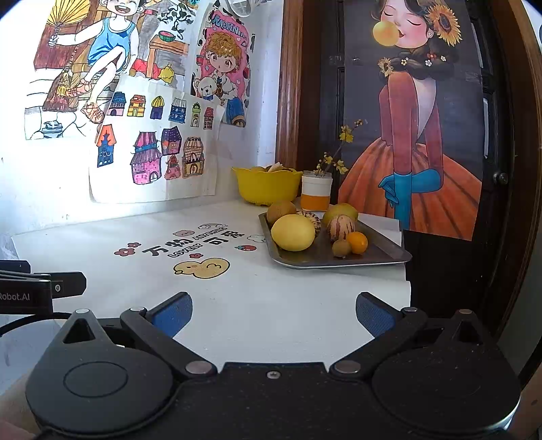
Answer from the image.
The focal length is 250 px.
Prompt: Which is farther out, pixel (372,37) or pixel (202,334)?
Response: Pixel (372,37).

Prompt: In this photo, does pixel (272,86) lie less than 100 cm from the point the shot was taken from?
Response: Yep.

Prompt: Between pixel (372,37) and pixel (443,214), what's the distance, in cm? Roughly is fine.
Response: 78 cm.

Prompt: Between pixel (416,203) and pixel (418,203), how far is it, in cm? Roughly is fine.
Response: 1 cm.

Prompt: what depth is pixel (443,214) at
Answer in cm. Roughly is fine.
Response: 83 cm.

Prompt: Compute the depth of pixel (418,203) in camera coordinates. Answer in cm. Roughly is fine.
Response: 86 cm.

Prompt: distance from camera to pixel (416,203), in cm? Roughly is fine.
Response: 87 cm.

